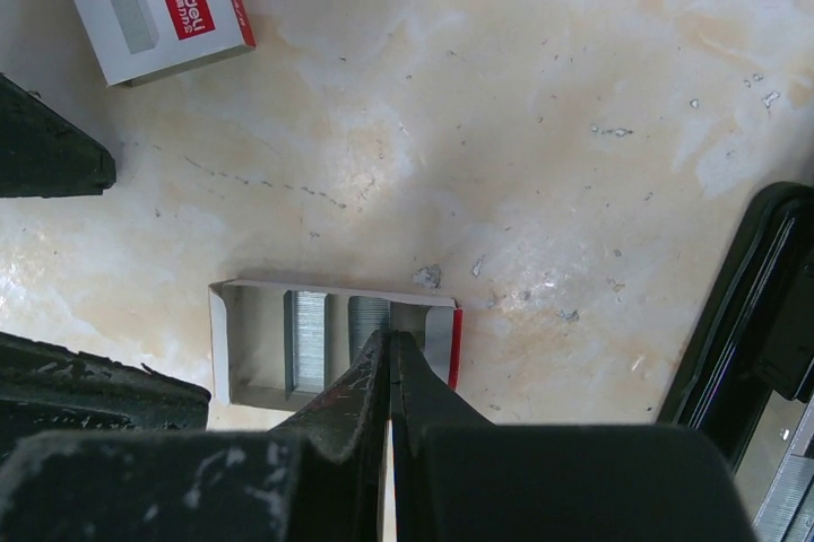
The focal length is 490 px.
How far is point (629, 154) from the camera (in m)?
0.132
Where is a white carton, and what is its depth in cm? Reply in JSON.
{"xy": [157, 38], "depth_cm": 12.1}
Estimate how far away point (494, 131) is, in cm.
13.2
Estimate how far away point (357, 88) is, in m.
0.132
